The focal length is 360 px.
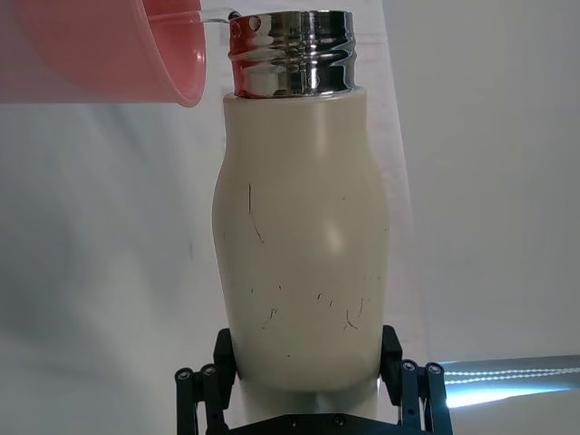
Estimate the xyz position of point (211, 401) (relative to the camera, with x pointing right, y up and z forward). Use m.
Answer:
(-0.032, -0.071, 0.140)

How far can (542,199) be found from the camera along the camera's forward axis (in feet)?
2.402

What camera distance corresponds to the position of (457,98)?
2.337 ft

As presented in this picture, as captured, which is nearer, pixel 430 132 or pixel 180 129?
pixel 180 129

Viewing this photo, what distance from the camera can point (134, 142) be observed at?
0.863 ft

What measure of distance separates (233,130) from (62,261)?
0.404ft

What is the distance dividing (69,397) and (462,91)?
783 millimetres

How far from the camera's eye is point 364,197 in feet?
0.379

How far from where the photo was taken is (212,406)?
0.139 metres

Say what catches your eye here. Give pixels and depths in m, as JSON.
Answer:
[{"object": "cup lid", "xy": [101, 50], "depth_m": 0.094}, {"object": "thermos", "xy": [301, 235], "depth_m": 0.112}]

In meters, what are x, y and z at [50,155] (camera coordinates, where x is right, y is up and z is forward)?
(-0.117, 0.033, 0.170)

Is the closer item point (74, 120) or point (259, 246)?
point (259, 246)

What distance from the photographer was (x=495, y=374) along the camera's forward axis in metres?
0.781

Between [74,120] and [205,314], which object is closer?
[74,120]

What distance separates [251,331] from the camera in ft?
0.453

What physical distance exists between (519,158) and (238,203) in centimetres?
78.4

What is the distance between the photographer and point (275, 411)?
14.9 centimetres

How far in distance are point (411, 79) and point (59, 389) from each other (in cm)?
74.4
